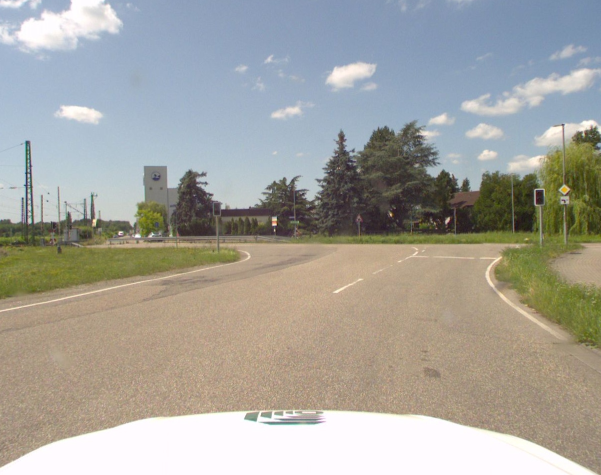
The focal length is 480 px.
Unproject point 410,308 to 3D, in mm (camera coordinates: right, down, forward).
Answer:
(1992, 1276, 9005)

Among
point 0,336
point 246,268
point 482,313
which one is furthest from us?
point 246,268

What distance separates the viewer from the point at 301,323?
25.2 ft

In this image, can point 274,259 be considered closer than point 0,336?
No

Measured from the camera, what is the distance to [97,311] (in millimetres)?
8690

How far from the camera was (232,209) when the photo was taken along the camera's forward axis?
72370 mm

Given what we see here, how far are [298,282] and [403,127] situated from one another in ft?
208

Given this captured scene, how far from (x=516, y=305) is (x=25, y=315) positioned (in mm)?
8921

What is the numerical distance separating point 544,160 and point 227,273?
43.1m

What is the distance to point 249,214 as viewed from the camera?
73328mm

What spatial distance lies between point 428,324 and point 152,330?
165 inches

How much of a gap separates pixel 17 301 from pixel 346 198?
2249 inches

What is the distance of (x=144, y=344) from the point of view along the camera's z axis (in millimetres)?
6357

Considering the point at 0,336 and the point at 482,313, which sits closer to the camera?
the point at 0,336

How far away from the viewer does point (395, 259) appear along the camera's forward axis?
20352 millimetres

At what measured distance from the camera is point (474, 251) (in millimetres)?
24918

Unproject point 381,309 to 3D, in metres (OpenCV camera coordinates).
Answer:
(1.47, 1.30, 9.00)

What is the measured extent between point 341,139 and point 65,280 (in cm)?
5561

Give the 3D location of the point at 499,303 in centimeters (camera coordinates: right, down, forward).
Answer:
(388, 127, 973)

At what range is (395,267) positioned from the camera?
17.2 m

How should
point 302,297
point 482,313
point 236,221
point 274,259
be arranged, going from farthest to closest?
point 236,221
point 274,259
point 302,297
point 482,313

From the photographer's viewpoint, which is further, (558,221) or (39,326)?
(558,221)

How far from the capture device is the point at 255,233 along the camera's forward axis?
64.2 meters
